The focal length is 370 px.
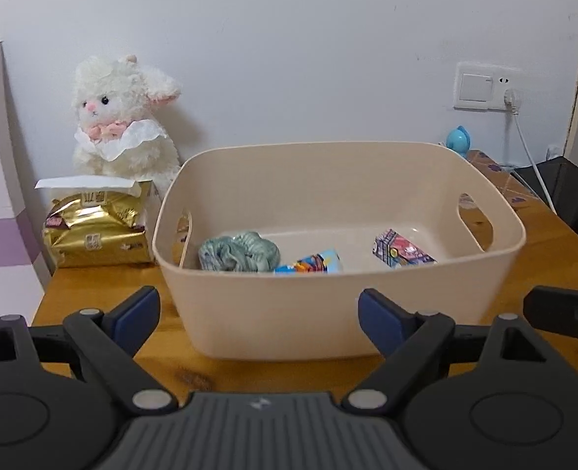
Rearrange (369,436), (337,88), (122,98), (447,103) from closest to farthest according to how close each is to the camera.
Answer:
(369,436)
(122,98)
(337,88)
(447,103)

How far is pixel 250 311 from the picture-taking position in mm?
251

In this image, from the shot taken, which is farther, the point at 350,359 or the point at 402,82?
the point at 402,82

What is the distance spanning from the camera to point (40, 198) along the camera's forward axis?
22.16 inches

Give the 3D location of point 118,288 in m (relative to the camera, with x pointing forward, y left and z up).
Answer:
(0.381, 0.190, -0.063)

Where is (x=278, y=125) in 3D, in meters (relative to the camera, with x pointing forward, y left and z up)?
(0.591, 0.016, 0.181)

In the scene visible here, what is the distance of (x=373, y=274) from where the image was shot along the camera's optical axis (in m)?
0.23

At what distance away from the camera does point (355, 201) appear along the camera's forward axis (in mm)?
433

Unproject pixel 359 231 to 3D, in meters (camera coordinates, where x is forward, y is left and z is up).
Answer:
(0.449, -0.087, 0.004)

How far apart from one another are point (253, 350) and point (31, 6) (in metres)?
0.59

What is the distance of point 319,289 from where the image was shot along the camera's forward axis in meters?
0.23

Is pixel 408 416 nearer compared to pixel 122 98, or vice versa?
pixel 408 416

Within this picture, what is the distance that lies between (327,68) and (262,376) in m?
0.47

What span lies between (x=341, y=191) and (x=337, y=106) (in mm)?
233

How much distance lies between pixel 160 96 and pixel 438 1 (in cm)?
48.5

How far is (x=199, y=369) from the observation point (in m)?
0.30

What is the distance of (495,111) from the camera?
641 millimetres

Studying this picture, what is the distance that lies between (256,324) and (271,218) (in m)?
0.19

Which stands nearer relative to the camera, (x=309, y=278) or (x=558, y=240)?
(x=309, y=278)

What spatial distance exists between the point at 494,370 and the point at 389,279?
6.61 inches

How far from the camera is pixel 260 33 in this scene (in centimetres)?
49.6

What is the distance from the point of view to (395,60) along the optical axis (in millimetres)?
554

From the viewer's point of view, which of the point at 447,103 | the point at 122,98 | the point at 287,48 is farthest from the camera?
the point at 447,103
